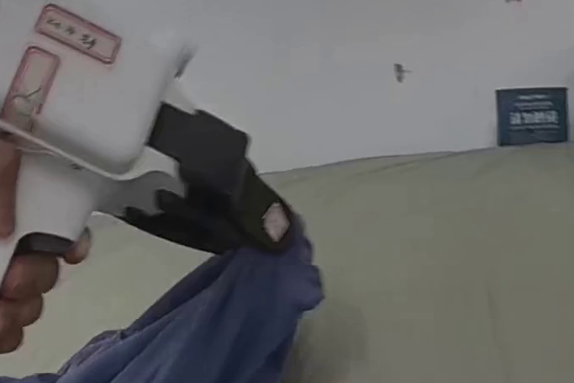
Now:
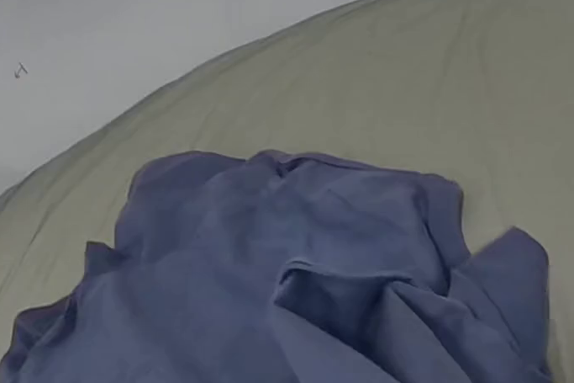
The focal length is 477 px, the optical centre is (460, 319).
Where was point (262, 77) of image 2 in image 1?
hidden
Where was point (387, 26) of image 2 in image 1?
[404, 200]
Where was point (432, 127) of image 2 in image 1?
[454, 329]
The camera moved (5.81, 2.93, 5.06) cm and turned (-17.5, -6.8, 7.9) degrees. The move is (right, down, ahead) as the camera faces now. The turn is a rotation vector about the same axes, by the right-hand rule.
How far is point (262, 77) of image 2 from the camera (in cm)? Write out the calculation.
Same point in image 1: hidden, so can't triangulate
Depth ~ 60.1 cm
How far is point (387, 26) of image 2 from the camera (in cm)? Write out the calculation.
Same point in image 1: (404, 200)
Lens distortion: too large to triangulate
Depth ~ 58.6 cm
